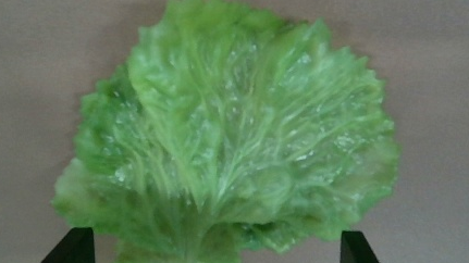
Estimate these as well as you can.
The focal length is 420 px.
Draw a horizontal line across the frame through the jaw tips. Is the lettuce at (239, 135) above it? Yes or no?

Yes.

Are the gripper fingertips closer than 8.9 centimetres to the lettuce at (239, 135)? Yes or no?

Yes.

